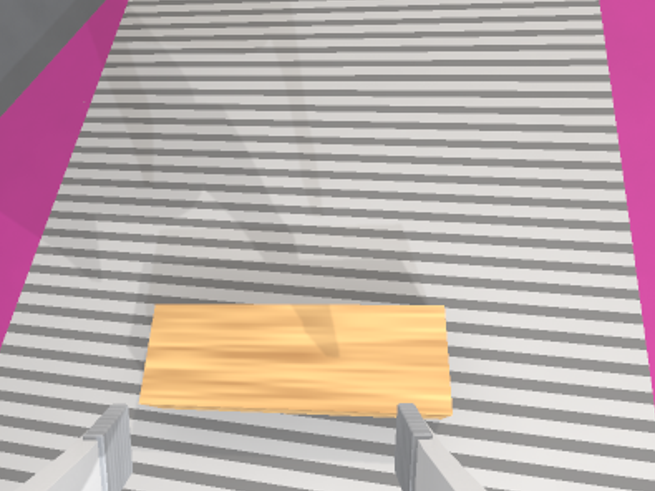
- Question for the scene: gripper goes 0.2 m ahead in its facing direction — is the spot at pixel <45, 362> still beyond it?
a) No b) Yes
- a)
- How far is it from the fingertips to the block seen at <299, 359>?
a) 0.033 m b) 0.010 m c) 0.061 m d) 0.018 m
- c)
